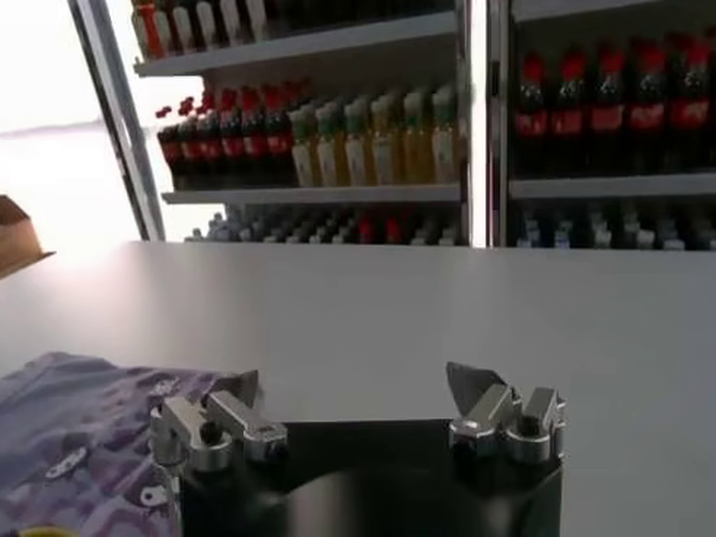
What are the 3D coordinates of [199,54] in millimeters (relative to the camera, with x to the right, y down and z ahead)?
(-409, -547, 1229)

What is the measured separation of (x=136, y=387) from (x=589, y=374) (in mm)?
397

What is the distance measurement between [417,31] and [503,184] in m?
0.377

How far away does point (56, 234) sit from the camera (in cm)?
270.3

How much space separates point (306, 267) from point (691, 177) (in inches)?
31.85

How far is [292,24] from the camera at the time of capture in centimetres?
116.8

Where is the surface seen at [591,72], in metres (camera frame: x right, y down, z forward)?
(0.483, -0.406, 1.018)

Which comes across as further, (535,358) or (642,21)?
(642,21)

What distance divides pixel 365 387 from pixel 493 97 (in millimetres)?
753

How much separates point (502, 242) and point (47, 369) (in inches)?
36.54

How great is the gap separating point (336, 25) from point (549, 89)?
19.75 inches

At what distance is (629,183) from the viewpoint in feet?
3.301

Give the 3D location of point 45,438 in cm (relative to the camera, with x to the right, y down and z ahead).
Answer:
(-24.3, 13.2, 36.4)

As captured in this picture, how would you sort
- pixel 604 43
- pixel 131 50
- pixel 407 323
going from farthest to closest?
pixel 131 50, pixel 604 43, pixel 407 323

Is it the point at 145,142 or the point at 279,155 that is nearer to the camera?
the point at 279,155

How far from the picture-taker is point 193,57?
48.72 inches

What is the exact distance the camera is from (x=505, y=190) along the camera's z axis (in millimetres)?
1078

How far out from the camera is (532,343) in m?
0.435

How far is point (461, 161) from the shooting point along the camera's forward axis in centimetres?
101.1

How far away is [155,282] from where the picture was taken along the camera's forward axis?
670 millimetres

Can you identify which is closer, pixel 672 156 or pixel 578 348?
pixel 578 348

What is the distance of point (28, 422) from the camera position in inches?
15.80

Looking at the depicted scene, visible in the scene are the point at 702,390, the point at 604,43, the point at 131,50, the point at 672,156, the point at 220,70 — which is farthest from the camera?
the point at 131,50
